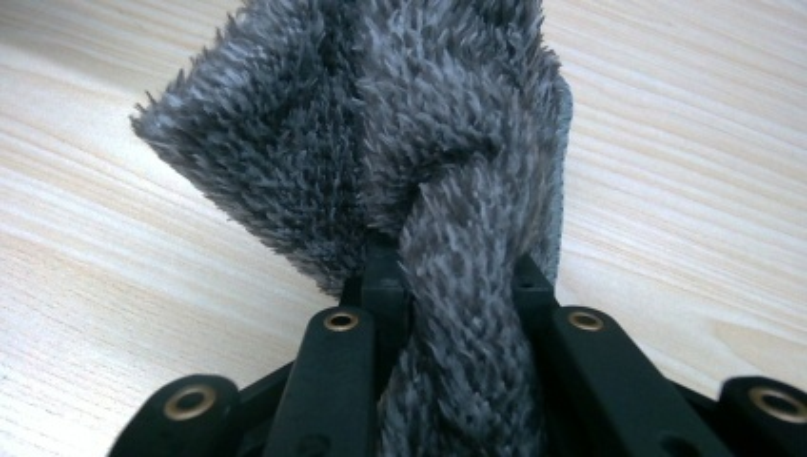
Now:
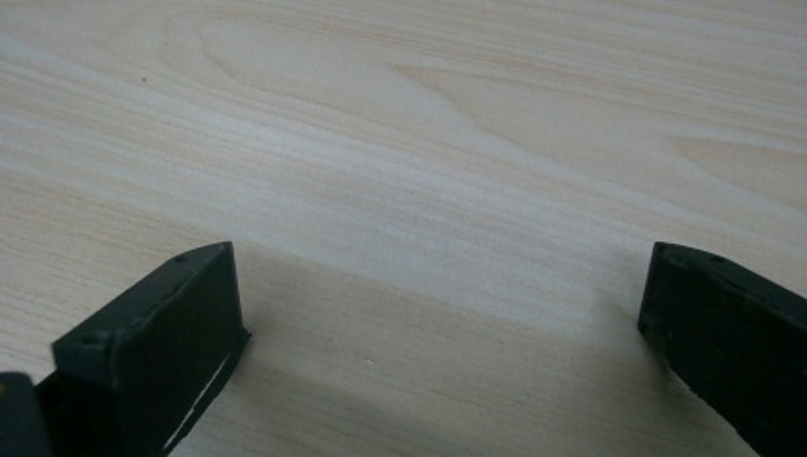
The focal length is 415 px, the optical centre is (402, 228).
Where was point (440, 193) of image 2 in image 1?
hidden
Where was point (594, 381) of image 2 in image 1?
out of view
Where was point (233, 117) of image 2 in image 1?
hidden
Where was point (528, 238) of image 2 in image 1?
hidden
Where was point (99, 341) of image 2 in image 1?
on the gripper
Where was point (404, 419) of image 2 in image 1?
out of view
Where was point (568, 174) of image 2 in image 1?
[642, 348]
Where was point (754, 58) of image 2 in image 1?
[766, 253]
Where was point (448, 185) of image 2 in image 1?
hidden
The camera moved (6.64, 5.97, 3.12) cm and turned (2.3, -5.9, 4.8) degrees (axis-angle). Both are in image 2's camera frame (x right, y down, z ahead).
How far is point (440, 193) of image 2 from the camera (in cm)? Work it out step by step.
In image 1: hidden, so can't triangulate
Depth by eye: about 11.4 cm
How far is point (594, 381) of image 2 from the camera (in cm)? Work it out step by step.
In image 1: out of view, so can't triangulate
Depth by eye: about 9.3 cm
